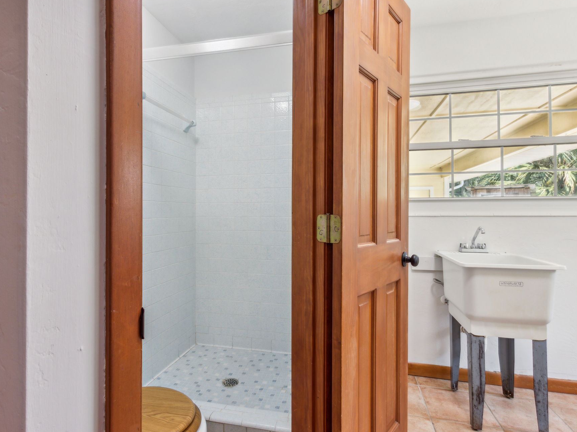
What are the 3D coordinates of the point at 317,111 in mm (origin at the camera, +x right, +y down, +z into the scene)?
(90, -328, 1029)

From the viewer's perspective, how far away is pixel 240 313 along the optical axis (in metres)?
2.31

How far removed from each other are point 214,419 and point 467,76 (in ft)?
7.86

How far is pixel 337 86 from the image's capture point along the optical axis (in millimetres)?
974

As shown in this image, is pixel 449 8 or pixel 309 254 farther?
pixel 449 8

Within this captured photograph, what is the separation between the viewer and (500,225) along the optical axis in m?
2.07

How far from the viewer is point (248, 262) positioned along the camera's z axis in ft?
7.59

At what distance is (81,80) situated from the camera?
0.44m

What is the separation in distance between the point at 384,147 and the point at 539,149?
1.48 m

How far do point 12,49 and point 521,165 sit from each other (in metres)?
2.49

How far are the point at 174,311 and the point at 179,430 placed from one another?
1.24 meters

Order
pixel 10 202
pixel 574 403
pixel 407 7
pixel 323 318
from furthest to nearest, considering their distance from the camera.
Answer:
pixel 574 403, pixel 407 7, pixel 323 318, pixel 10 202

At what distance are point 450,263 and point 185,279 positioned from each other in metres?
1.68

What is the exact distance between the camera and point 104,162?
469mm

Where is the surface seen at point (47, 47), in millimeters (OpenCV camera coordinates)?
(-302, -211, 392)

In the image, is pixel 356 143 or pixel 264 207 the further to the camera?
pixel 264 207

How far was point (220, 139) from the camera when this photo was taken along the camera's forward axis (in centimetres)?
235

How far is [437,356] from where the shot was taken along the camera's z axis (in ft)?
6.99

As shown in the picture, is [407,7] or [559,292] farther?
[559,292]

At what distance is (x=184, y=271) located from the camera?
7.30 ft

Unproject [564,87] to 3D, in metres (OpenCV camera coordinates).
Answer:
(1.69, -0.79, 2.11)

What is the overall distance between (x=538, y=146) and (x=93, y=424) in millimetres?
2565

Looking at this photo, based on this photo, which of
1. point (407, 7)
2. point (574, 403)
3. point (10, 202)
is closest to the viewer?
point (10, 202)
